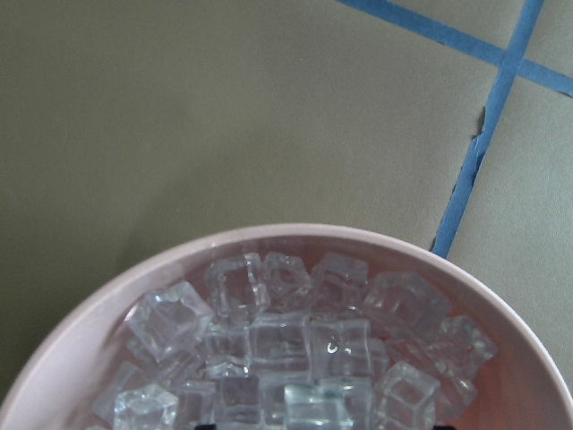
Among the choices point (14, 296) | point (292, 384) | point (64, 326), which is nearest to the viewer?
point (64, 326)

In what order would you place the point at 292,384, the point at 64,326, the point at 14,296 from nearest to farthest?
the point at 64,326
the point at 292,384
the point at 14,296

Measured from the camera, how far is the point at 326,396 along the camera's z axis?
15.7 centimetres

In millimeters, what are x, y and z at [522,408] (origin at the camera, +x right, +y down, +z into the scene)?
(91, 76, 159)

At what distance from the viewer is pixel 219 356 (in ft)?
0.569

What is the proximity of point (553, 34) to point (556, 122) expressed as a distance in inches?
1.94

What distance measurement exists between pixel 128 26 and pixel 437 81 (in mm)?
170

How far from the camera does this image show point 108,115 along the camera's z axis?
22.2 cm

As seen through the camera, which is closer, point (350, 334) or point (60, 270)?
point (350, 334)

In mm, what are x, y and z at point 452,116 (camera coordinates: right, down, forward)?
(92, -54, 232)

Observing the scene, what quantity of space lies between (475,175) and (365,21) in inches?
4.15

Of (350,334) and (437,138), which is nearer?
(350,334)

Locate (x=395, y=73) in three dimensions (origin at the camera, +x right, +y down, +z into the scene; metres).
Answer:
(0.060, -0.078, 0.229)

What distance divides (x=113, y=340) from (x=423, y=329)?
0.424ft

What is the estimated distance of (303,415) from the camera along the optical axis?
0.150m

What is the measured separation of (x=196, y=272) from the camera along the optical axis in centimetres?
17.9

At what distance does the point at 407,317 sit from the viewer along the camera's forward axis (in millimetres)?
169

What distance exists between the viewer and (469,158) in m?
0.234

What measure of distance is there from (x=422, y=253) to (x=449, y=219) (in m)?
0.115

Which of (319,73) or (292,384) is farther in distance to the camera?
(319,73)

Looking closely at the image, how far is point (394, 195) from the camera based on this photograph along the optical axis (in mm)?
232

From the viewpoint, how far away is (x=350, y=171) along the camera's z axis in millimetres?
230

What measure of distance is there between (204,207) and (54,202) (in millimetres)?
80
